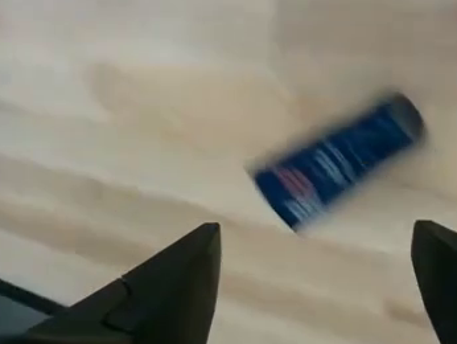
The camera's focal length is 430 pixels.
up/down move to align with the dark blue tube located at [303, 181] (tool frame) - 3.3 centimetres down.
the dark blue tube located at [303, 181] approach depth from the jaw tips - 12.5 centimetres.
